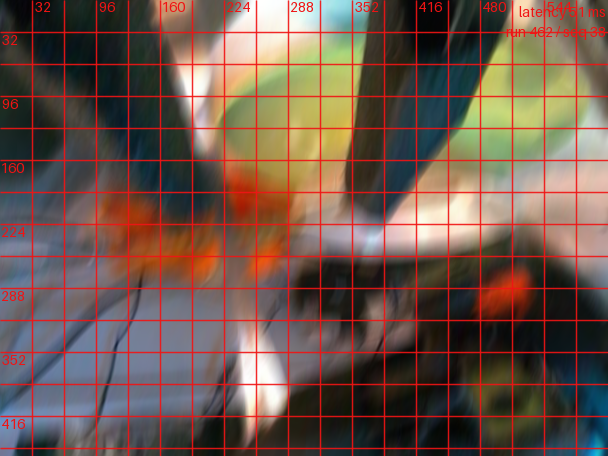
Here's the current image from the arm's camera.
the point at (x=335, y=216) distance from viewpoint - 244 mm
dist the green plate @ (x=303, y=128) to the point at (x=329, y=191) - 58 mm
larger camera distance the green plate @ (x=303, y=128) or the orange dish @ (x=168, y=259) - the orange dish
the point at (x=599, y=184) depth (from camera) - 331 mm
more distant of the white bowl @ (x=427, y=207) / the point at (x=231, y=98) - the white bowl @ (x=427, y=207)
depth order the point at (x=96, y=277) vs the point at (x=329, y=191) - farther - the point at (x=96, y=277)
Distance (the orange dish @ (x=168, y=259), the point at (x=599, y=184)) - 439 mm
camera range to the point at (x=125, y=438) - 427 mm
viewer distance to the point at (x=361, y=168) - 84 mm
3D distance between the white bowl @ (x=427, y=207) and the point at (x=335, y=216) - 89 mm
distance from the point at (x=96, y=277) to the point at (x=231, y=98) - 391 mm
